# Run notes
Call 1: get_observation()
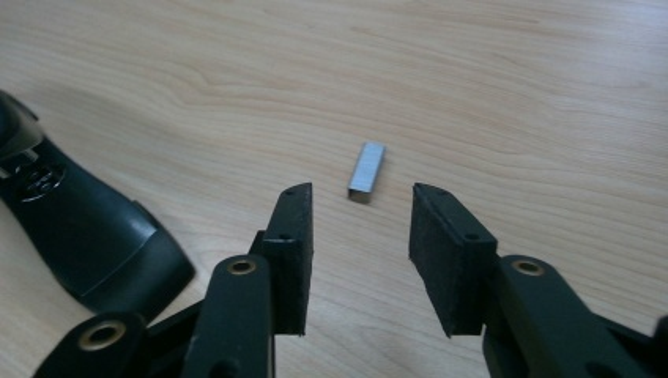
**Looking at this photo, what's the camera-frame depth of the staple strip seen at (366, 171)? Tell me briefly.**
7.4 inches or so.

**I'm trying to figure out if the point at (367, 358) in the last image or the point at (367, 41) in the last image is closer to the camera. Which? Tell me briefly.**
Closer: the point at (367, 358) in the last image

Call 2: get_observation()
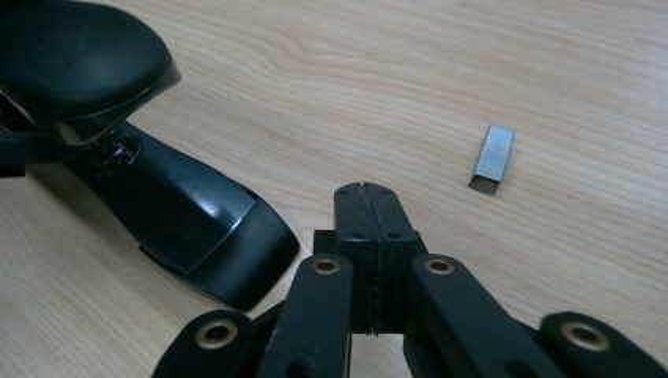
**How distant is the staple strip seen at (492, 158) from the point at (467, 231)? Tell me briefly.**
Just about 1.5 inches.

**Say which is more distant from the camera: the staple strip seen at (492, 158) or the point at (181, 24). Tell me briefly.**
The point at (181, 24) is further away.

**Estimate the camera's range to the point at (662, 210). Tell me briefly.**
The depth is 5.9 inches.

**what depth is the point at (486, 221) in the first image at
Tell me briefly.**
I'd say 6.9 inches.

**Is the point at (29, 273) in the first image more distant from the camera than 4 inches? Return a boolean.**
true

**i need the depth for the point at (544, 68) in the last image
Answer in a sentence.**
The point at (544, 68) in the last image sits about 8.3 inches away.

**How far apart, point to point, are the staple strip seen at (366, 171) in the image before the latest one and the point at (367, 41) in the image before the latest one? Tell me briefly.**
It comes to 5.6 inches.

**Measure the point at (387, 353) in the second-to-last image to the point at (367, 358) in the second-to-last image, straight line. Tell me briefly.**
They're about 0.3 inches apart.

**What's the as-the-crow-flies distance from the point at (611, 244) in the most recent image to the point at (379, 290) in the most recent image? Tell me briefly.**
That's roughly 5.2 inches.

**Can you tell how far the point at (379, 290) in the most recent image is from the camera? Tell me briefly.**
Approximately 2.6 inches.

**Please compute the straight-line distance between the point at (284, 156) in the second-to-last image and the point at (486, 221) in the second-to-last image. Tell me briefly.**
Around 4.7 inches.

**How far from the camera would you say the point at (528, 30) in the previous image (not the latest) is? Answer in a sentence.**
The point at (528, 30) in the previous image (not the latest) sits about 10.8 inches away.

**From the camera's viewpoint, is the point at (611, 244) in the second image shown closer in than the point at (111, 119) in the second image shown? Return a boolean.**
false

